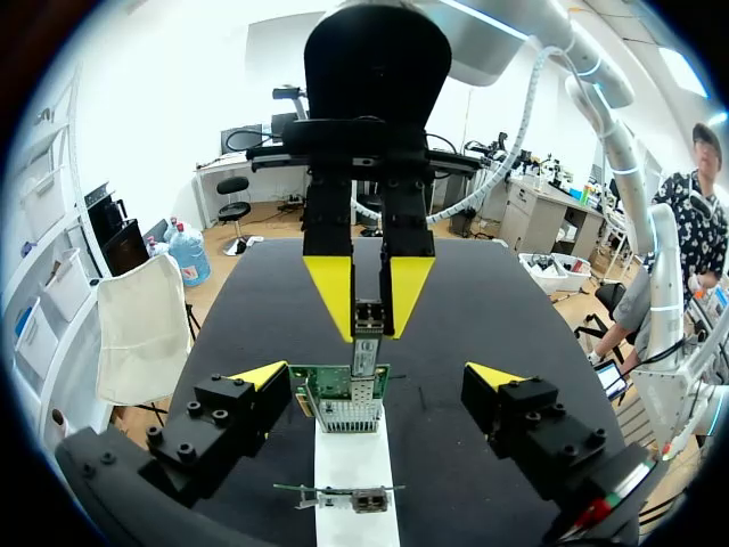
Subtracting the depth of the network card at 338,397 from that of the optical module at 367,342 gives -1.7 in.
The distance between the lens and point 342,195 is 4.8 in.
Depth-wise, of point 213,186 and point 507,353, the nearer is point 507,353.
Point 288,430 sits 8.9 in from the camera.
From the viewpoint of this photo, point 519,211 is 63.9 in away.
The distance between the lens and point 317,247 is 4.5 in.
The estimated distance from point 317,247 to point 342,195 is 1.3 in.
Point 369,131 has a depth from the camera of 4.5 in.
